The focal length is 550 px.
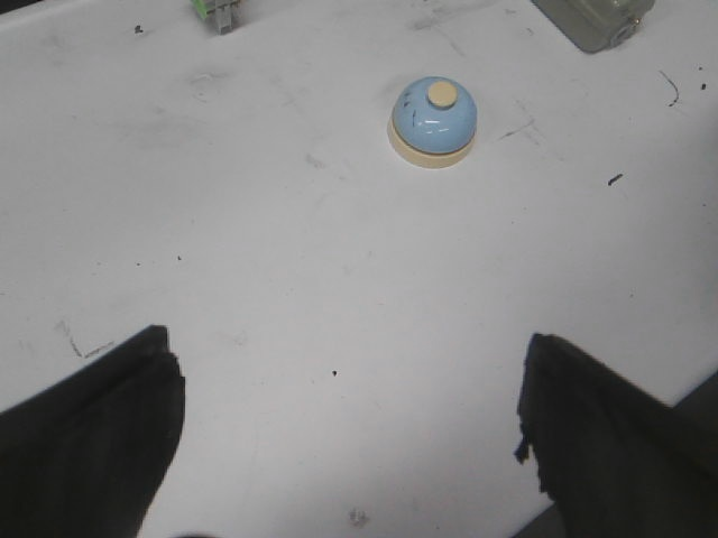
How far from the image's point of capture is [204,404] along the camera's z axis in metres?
0.312

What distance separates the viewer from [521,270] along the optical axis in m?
0.365

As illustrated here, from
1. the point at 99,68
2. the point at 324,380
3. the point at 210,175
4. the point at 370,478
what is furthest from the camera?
the point at 99,68

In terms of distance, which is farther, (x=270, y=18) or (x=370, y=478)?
(x=270, y=18)

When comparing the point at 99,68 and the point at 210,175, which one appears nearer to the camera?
the point at 210,175

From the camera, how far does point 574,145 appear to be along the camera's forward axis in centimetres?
41.4

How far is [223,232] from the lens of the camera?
1.174ft

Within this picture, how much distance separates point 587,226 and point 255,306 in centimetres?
23.3

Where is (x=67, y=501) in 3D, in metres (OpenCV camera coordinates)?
(-0.038, 0.034, 0.073)

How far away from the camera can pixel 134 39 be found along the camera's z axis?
0.418 meters

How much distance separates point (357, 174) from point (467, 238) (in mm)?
88

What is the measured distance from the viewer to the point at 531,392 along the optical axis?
0.106 m

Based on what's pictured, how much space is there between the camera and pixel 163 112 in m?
0.393

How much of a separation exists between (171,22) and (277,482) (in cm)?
34.2

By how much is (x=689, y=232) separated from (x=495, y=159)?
144 mm

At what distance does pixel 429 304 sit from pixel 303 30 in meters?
0.242

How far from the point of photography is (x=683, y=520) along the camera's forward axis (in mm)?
67

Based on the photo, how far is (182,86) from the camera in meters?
0.404

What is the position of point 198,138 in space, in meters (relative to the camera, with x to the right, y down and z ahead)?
(-0.113, -0.074, 0.386)

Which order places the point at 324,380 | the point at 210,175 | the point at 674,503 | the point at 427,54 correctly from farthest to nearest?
1. the point at 427,54
2. the point at 210,175
3. the point at 324,380
4. the point at 674,503

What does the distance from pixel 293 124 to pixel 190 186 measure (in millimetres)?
86

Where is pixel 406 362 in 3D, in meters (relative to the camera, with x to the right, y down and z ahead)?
(0.028, 0.072, 0.332)
